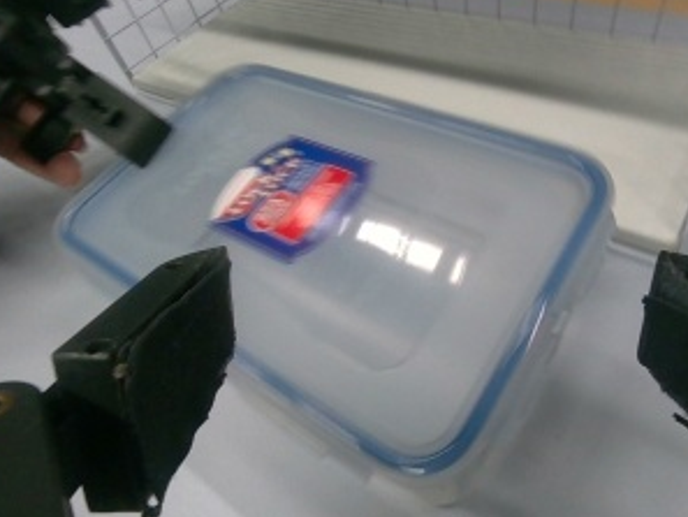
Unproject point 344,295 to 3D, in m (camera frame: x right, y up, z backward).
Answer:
(0.000, -0.012, -0.159)

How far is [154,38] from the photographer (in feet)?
1.51

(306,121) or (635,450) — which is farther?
(306,121)

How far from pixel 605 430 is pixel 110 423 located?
0.566 ft

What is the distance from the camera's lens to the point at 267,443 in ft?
0.67

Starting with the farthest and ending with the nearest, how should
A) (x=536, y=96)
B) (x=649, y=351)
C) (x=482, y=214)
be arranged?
1. (x=536, y=96)
2. (x=482, y=214)
3. (x=649, y=351)

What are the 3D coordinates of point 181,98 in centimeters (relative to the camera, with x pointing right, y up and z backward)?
(-11.7, 11.7, -37.6)

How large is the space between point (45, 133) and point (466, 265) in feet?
0.70

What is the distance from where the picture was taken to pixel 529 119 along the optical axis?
0.27 m

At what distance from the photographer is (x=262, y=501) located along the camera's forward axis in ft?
0.62

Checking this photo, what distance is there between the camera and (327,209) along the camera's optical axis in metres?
0.18

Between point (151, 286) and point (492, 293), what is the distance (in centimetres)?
10.0

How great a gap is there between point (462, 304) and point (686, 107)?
0.20 metres

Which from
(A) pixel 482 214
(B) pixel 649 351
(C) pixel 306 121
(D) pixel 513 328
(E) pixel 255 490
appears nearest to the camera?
(B) pixel 649 351

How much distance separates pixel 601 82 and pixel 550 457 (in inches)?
8.52

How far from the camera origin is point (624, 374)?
0.19 metres

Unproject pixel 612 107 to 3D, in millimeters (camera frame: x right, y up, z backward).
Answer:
(149, 83, -265)

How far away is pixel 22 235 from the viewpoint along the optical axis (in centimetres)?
32.2

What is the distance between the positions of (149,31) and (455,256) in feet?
1.41

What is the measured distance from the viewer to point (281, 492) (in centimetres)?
19.0

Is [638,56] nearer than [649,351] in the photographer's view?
No

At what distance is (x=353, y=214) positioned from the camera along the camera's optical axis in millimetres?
178

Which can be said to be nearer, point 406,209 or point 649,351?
point 649,351
